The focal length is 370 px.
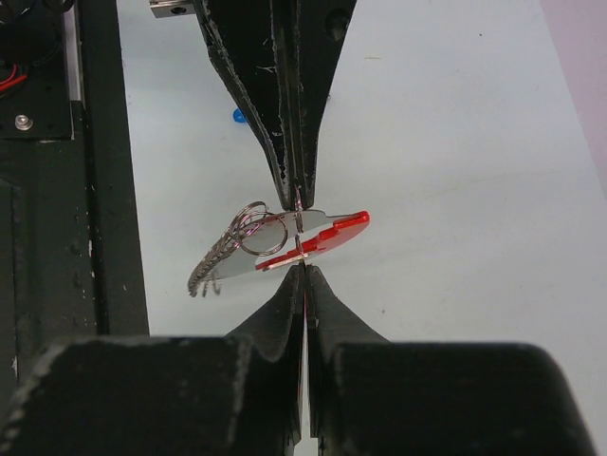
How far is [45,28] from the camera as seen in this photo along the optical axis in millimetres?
350

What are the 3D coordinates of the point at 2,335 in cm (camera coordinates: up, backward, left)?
(-8.8, -30.7, 25.5)

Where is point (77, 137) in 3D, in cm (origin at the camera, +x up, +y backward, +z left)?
(9.1, -35.9, 22.6)

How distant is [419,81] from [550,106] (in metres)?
0.250

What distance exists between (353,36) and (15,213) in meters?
0.443

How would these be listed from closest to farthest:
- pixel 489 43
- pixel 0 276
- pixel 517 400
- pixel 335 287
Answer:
1. pixel 517 400
2. pixel 0 276
3. pixel 335 287
4. pixel 489 43

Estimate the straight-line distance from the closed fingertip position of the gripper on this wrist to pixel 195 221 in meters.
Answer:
0.259

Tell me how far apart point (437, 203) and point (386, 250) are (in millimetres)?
104

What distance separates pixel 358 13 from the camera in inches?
20.24

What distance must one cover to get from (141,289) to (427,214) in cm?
34.3

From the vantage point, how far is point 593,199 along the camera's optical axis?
22.75 inches

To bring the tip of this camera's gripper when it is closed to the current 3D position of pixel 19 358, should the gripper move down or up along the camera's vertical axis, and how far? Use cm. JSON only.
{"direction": "down", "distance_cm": 9.0}

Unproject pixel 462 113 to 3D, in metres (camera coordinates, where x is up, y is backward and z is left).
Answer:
(0.169, -0.535, -0.224)

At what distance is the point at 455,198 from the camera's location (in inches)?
19.52

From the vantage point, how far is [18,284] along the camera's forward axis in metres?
0.318

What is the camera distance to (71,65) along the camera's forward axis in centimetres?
37.5

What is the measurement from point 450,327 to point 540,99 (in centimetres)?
41.6

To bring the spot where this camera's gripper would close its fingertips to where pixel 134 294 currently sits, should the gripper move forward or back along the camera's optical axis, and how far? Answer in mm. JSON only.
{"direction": "forward", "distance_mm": 201}

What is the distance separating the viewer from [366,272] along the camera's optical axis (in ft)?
1.405

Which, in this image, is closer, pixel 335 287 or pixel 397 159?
pixel 335 287

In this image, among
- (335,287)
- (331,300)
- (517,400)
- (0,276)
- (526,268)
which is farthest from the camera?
(526,268)

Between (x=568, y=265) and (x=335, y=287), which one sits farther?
(x=568, y=265)

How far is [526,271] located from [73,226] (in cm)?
54.5

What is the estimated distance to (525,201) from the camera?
21.02 inches

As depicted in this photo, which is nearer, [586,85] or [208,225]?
[208,225]

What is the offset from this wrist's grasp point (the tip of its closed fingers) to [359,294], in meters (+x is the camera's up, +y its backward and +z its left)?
(-0.056, -0.270, -0.060)

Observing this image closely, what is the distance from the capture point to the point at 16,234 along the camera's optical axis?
0.325 metres
